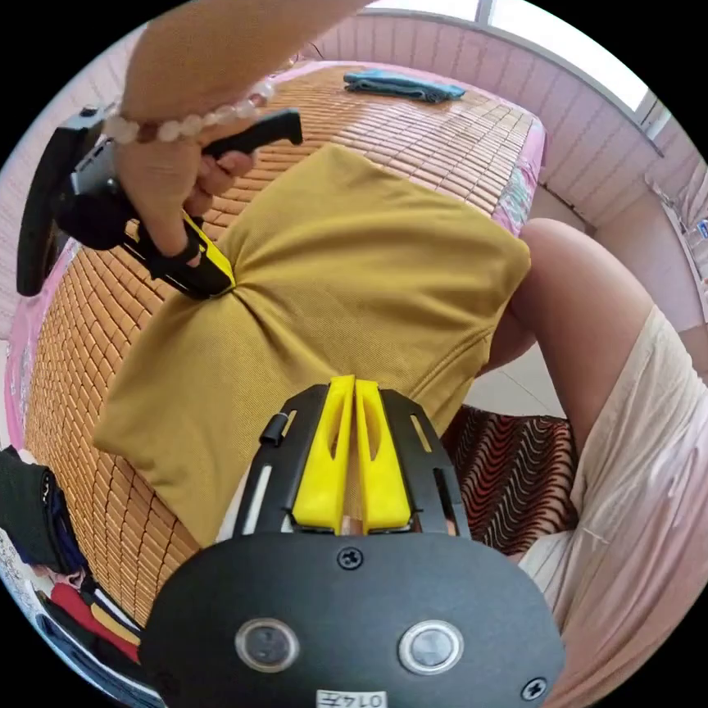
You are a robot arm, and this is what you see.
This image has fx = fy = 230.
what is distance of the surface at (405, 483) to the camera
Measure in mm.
Maybe 67 mm.
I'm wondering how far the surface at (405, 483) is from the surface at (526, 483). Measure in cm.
roughly 27.7 cm
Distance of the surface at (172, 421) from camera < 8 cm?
Nope.
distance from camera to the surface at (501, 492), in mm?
That's 248 mm.
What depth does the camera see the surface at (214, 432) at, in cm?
The depth is 16.8 cm.
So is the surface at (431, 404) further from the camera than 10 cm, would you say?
Yep.
